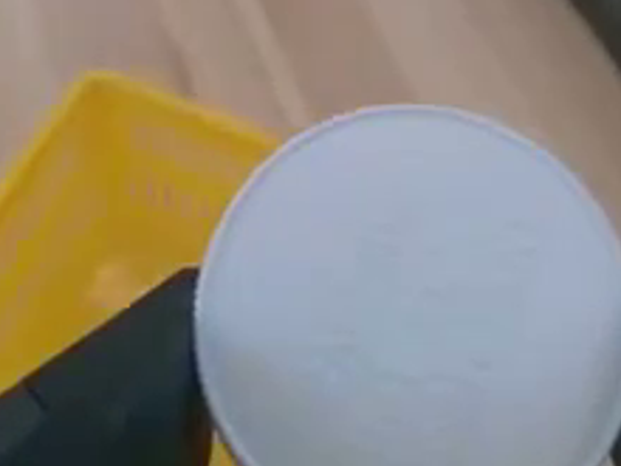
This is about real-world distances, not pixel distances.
Pixel 46,453 and pixel 605,303 sit about five centimetres from each other.
Pixel 139,72 and pixel 196,145 sit about nine centimetres from each other.
Pixel 275,18 and pixel 582,303 sit about thirty-three centimetres from each other.
In this photo, of pixel 196,145 and pixel 582,303, the one closer to the camera is pixel 582,303.
As far as I can tell, pixel 481,77 is forty centimetres from the camera.
Looking through the camera, pixel 139,72 is about thirty-seven centimetres away.
Along the camera's viewing axis, pixel 46,453 is seven centimetres out.
The depth of pixel 275,18 is forty centimetres.
